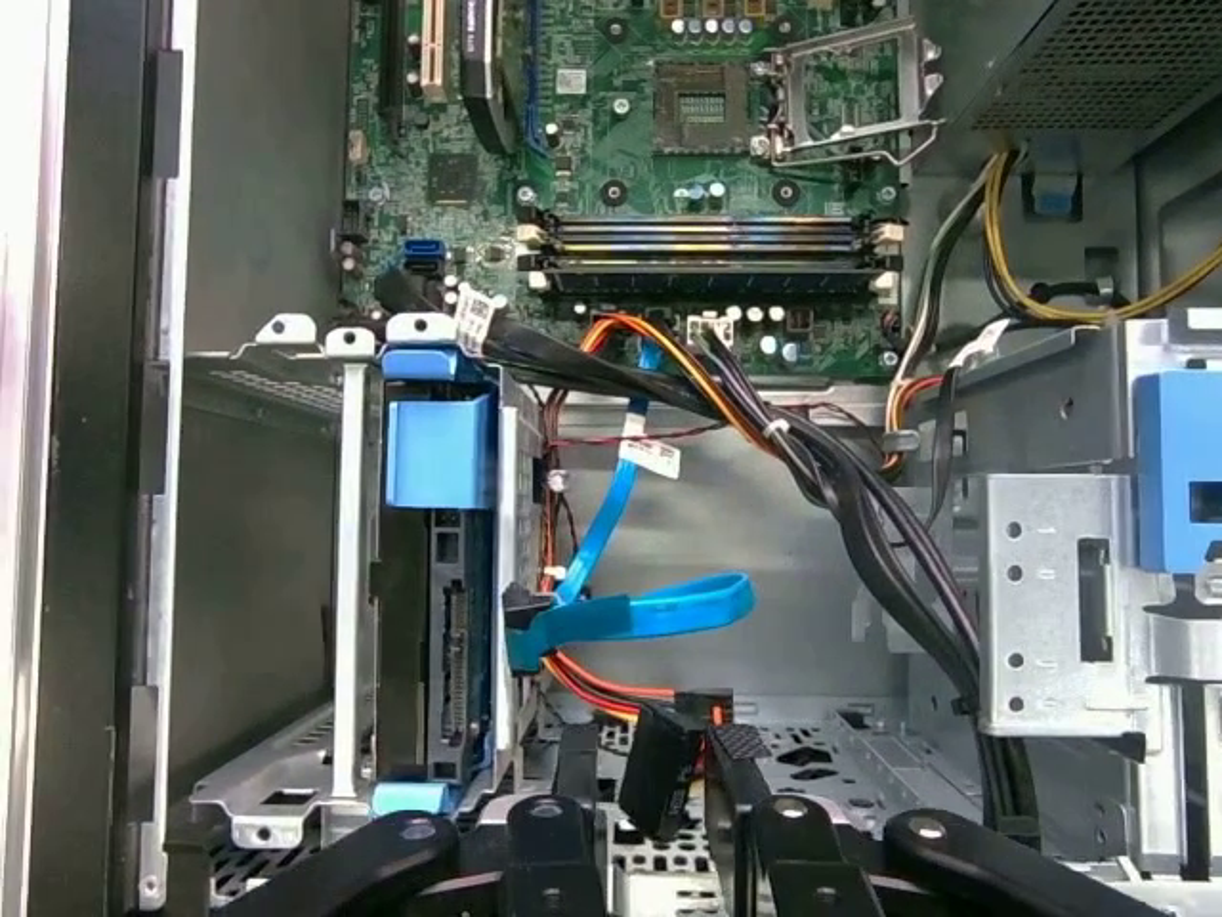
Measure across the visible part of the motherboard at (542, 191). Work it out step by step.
Real size ≈ 24.3 cm
Edges: (346, 191), (902, 191)
Size in pixels = 902 − 346 = 556 px
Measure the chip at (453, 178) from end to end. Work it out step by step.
Real size ≈ 2.3 cm
Edges: (453, 155), (453, 205)
Size in pixels = 205 − 155 = 50 px
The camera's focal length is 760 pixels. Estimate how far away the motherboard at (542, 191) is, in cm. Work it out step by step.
Distance from the camera = focal length × real size / size in pixels = 760 × 24.3 / 556 = 33.2 cm
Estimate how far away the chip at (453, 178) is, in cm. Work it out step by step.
Distance from the camera = focal length × real size / size in pixels = 760 × 2.3 / 50 = 35.0 cm
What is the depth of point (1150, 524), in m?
0.170
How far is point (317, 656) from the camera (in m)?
0.313
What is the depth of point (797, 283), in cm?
30.7
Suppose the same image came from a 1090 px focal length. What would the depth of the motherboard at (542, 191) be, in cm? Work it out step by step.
Distance from the camera = focal length × real size / size in pixels = 1090 × 24.3 / 556 = 47.6 cm
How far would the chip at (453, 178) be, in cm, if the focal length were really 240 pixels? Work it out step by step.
Distance from the camera = focal length × real size / size in pixels = 240 × 2.3 / 50 = 11.0 cm
